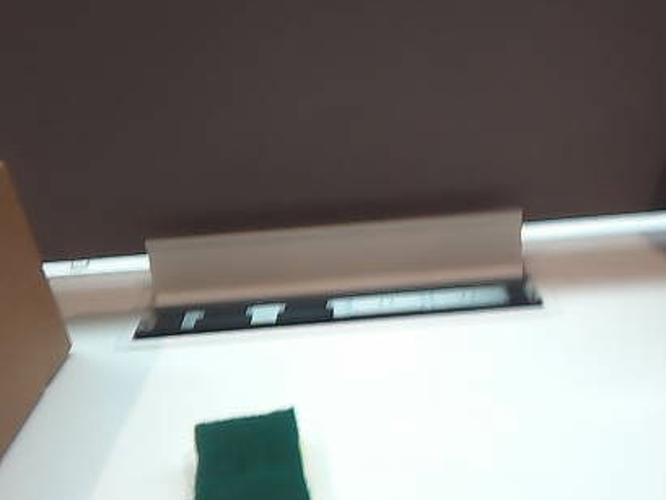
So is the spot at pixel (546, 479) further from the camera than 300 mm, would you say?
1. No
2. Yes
2.
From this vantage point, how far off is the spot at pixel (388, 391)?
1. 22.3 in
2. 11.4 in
1.
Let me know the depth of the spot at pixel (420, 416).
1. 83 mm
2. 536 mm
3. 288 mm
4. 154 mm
2.
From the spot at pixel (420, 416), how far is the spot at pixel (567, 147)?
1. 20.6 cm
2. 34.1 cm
2.
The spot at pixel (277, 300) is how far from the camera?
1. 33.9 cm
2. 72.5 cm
2.
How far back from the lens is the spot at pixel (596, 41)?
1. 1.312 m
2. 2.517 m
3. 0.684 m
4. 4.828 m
3.
